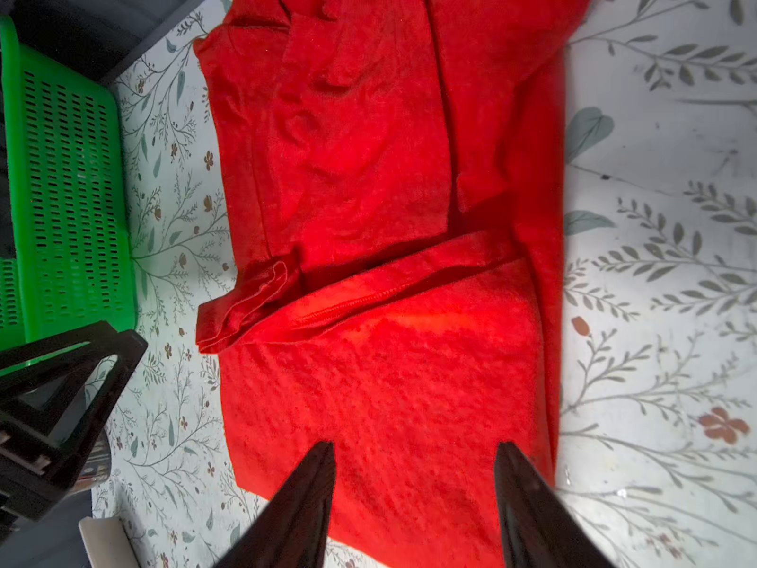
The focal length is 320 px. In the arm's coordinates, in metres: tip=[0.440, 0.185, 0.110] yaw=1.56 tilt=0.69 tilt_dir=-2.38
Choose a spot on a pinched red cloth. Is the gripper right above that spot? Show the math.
Pinched red cloth: pixel (382, 332)
Going straight down, the gripper lands at: (489, 384)
Error right in the picture ≈ -0.069 m
Error up in the picture ≈ 0.019 m
Picture right, in the arm's axes = (cos(yaw), sin(yaw)) = (cos(1.56), sin(1.56)) = (0.011, 1.000)
Picture up, in the arm's axes = (-sin(yaw), cos(yaw)) = (-1.000, 0.011)
Move = error right × picture right + error up × picture up = -0.069 × (0.011, 1.000) + 0.019 × (-1.000, 0.011) = (-0.020, -0.069) m
New position = tip + move = (0.440, 0.185) + (-0.020, -0.069) = (0.420, 0.116) m
Length of the move = √((-0.020)² + (-0.069)²) = 0.072 m
Lined up (within 0.02 m)? 0.072 ≥ 0.02, so no
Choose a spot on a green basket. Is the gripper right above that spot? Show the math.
Green basket: pixel (67, 285)
Going straight down, the gripper lands at: (489, 384)
Error right in the picture ≈ -0.446 m
Error up in the picture ≈ 0.045 m
Picture right, in the arm's axes = (cos(yaw), sin(yaw)) = (cos(1.56), sin(1.56)) = (0.011, 1.000)
Picture up, in the arm's axes = (-sin(yaw), cos(yaw)) = (-1.000, 0.011)
Move = error right × picture right + error up × picture up = -0.446 × (0.011, 1.000) + 0.045 × (-1.000, 0.011) = (-0.050, -0.446) m
New position = tip + move = (0.440, 0.185) + (-0.050, -0.446) = (0.390, -0.261) m
Length of the move = √((-0.050)² + (-0.446)²) = 0.449 m
Lined up (within 0.02 m)? 0.449 ≥ 0.02, so no
